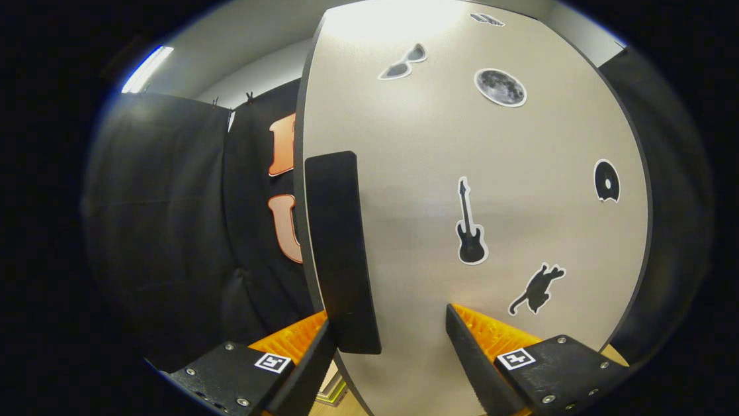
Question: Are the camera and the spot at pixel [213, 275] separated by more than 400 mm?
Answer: Yes.

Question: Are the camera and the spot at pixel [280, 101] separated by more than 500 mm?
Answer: Yes.

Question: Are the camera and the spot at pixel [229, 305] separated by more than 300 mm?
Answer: Yes.

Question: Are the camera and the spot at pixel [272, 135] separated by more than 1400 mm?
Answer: No.

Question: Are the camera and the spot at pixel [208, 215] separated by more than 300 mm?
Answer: Yes.

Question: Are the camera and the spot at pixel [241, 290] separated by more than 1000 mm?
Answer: No.

